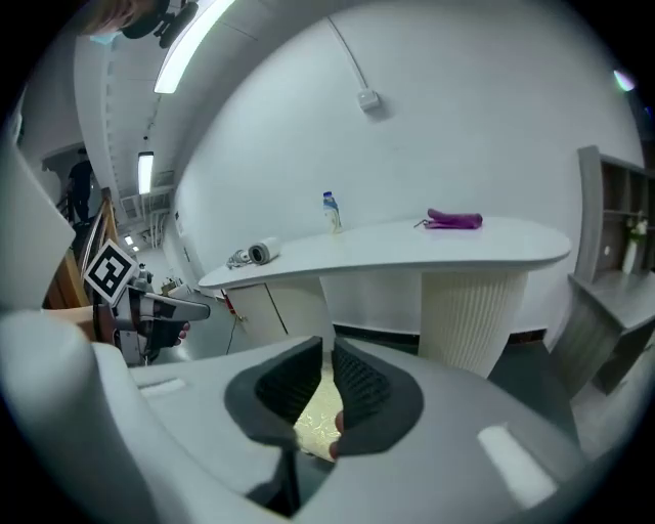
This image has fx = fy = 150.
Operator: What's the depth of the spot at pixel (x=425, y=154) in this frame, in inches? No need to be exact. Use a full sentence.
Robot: The distance from the camera to the spot at pixel (x=425, y=154) is 21 in.
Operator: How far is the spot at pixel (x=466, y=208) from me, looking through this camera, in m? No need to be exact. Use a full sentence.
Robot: Looking through the camera, the spot at pixel (x=466, y=208) is about 0.53 m away.
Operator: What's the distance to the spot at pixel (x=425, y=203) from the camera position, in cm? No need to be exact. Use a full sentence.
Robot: The distance from the camera to the spot at pixel (x=425, y=203) is 62 cm.
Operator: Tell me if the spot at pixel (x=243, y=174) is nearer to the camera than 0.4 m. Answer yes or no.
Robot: no
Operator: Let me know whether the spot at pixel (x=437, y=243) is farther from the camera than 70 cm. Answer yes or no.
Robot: no
